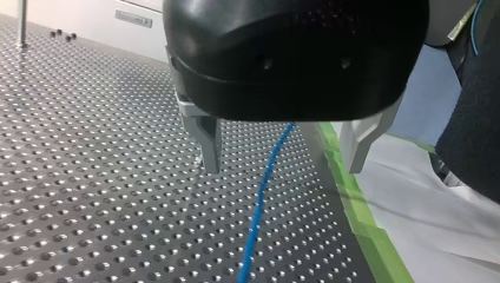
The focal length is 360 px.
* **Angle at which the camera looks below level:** 24°
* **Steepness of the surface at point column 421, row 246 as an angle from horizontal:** 3°
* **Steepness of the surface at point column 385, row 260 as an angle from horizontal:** 1°
